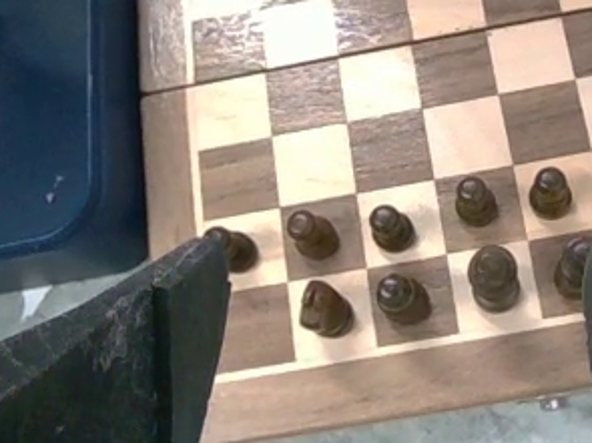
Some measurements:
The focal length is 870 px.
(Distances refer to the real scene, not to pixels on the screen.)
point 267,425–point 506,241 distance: 11.0 cm
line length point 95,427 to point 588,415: 25.9 cm
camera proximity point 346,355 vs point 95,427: Point 95,427
